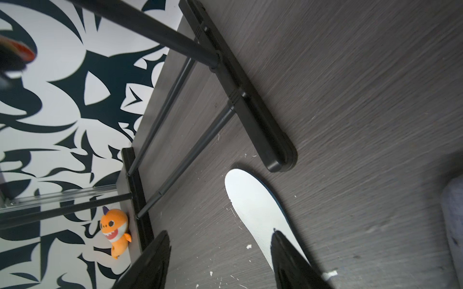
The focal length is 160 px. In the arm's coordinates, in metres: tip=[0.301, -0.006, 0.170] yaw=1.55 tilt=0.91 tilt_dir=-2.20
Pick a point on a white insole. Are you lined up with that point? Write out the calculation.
White insole: pixel (258, 210)
Going straight down, the gripper lands at: (314, 190)
Error right in the picture ≈ -0.077 m
Error up in the picture ≈ -0.041 m
Picture right, in the arm's axes = (cos(yaw), sin(yaw)) = (cos(1.55), sin(1.55)) = (0.021, 1.000)
Picture up, in the arm's axes = (-sin(yaw), cos(yaw)) = (-1.000, 0.021)
Move = error right × picture right + error up × picture up = -0.077 × (0.021, 1.000) + (-0.041) × (-1.000, 0.021) = (0.039, -0.078) m
New position = tip + move = (0.301, -0.006) + (0.039, -0.078) = (0.340, -0.084) m
Length of the move = √(0.039² + (-0.078)²) = 0.087 m
Lined up (within 0.02 m)? 0.087 ≥ 0.02, so no
